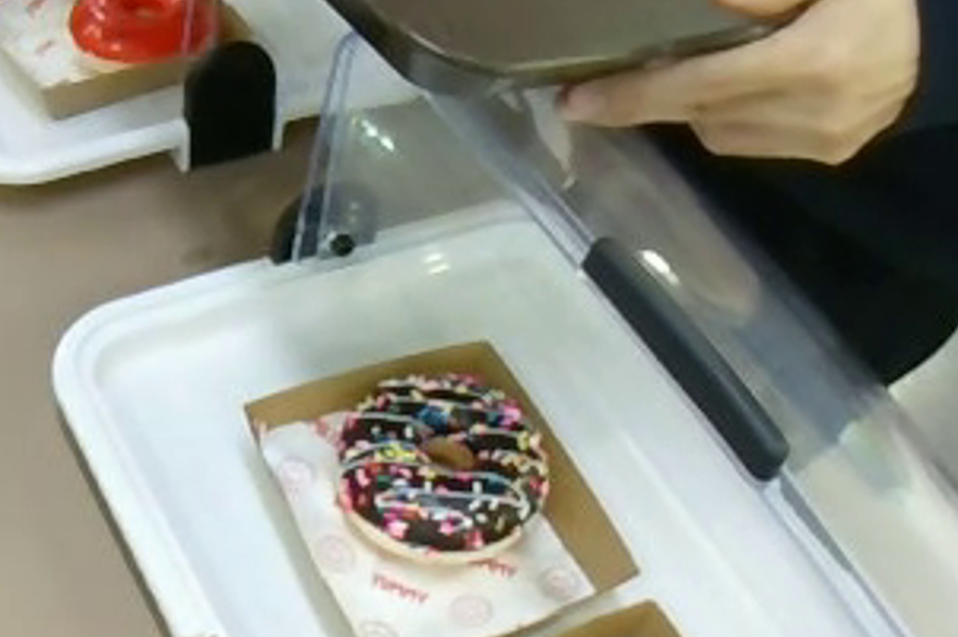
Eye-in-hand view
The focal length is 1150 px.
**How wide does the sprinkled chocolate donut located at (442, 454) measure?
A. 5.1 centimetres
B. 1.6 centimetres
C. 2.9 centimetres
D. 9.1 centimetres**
D.

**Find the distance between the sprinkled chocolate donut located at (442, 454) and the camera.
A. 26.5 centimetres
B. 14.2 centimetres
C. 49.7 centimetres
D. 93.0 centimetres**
C.

